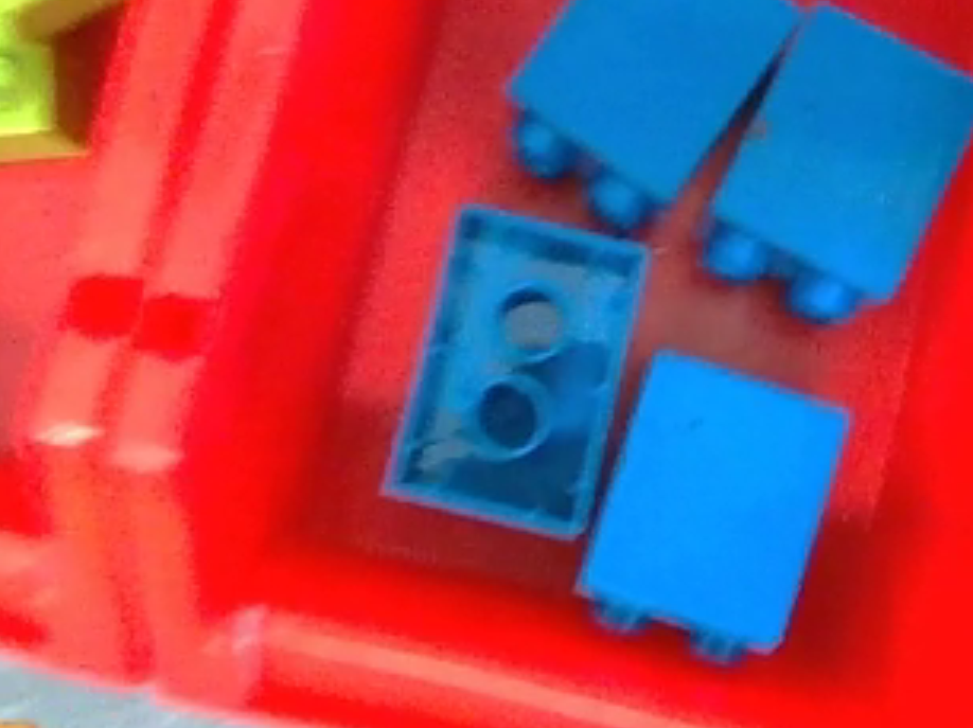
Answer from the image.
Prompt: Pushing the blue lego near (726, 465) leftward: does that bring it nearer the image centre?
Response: yes

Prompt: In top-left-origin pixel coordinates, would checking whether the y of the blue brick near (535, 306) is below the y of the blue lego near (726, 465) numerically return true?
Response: yes

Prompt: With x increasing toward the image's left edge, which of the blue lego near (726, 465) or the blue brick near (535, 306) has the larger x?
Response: the blue brick

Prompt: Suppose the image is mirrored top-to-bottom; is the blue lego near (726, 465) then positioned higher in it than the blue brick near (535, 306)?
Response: yes

